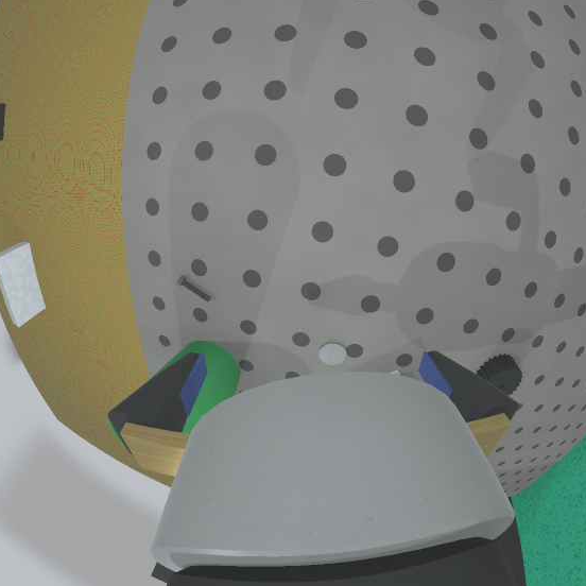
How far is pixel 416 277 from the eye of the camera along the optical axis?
0.165 meters

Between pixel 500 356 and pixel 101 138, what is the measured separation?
1729 mm

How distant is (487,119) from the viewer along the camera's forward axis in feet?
0.355

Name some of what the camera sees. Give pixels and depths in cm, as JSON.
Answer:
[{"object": "gear", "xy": [501, 373], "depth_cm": 16.4}, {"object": "bolt", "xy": [192, 288], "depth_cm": 19.4}, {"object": "coin", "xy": [332, 354], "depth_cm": 20.2}]

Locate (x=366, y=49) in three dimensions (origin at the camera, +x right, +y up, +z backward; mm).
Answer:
(43, 143, -106)

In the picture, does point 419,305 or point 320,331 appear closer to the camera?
point 419,305

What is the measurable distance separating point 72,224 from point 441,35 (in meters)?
1.973

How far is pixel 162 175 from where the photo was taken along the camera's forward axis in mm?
162

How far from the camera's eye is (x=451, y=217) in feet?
0.467

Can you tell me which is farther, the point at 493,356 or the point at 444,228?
the point at 493,356

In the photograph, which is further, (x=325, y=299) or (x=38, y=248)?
(x=38, y=248)

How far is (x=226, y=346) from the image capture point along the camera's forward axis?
0.221 m

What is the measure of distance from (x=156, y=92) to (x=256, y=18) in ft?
0.281

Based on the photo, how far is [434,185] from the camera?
136 millimetres

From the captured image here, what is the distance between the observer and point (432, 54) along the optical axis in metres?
0.098

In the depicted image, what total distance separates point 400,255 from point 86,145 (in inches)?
68.43

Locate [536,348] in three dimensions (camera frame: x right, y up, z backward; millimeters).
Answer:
(223, -51, -168)

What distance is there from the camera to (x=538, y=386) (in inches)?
7.27
